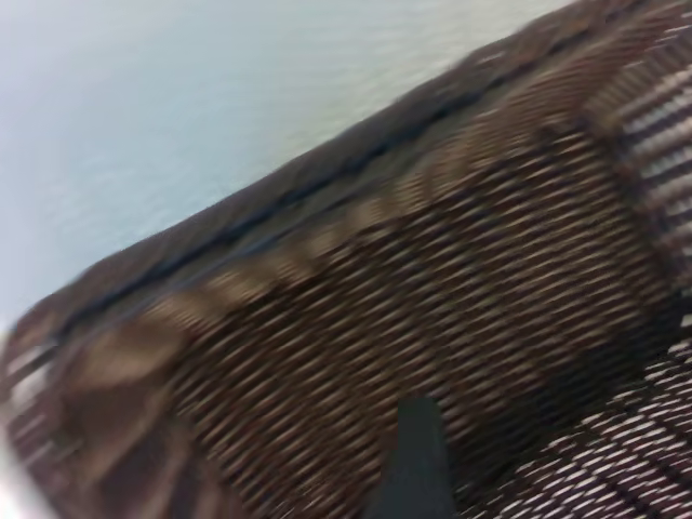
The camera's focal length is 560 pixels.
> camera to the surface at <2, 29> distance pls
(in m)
It's roughly 0.249m from the lens.
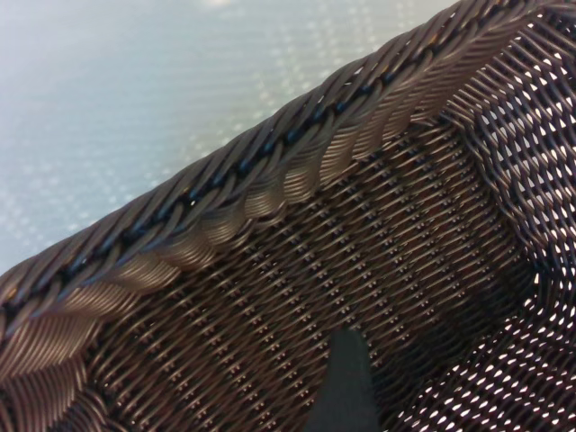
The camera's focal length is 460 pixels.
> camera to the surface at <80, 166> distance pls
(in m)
It's roughly 0.258m from the lens.
